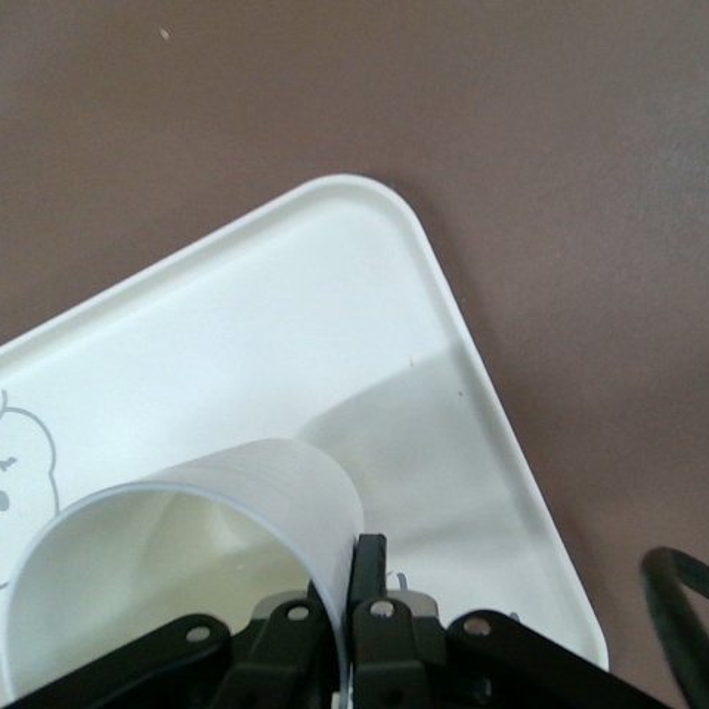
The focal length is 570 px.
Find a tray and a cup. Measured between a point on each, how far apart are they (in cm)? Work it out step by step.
Tray: at (306, 324), depth ≈ 22.4 cm
Cup: at (225, 531), depth ≈ 20.2 cm
Difference in the image plane ≈ 7.9 cm
Depth difference = 22.4 - 20.2 = 2.2 cm
Distance = √(difference in the image plane² + depth difference²) = √(7.9² + 2.2²) = 8.2 cm
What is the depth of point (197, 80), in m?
0.231
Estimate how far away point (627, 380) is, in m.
0.206
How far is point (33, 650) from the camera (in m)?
0.132
